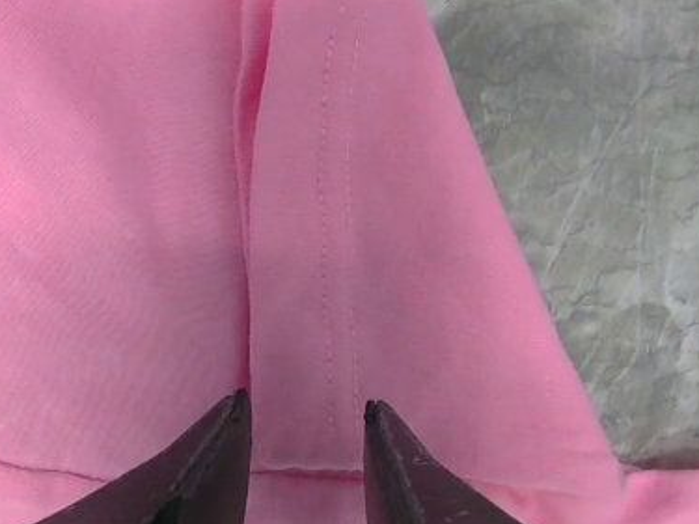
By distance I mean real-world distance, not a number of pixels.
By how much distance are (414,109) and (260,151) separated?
0.111 ft

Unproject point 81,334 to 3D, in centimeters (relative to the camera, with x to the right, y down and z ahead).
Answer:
(-5.5, 1.5, 14.7)

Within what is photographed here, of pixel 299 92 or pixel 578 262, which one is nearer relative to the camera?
pixel 299 92

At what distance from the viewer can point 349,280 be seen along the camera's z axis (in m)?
0.155

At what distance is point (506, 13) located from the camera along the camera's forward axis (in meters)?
0.168

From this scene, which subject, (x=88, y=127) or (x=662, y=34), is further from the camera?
(x=662, y=34)

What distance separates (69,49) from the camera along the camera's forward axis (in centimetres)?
14.2

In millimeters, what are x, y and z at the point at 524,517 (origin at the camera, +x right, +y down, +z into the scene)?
(46, 66, 185)

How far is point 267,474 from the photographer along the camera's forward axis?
16.4 cm

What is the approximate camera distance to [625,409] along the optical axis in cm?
19.7

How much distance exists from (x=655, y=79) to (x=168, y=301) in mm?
127

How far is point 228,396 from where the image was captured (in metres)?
0.154

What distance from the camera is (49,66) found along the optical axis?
14.1 cm

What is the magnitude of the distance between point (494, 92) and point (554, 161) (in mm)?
23

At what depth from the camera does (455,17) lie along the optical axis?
16.5cm

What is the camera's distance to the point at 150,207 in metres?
0.146

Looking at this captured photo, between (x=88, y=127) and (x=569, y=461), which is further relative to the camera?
(x=569, y=461)

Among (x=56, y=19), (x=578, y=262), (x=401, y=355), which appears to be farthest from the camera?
(x=578, y=262)

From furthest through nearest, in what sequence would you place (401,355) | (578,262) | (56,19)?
(578,262) → (401,355) → (56,19)

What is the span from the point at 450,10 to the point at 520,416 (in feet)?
0.312

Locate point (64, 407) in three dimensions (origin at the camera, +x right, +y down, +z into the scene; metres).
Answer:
(-0.059, 0.030, 0.148)

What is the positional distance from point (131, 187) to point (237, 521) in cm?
6.8
